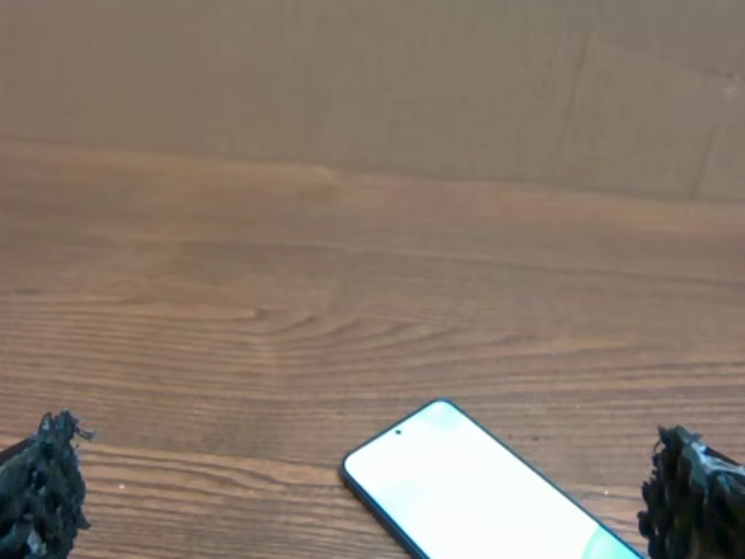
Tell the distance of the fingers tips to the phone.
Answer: Approx. 0.207 m.
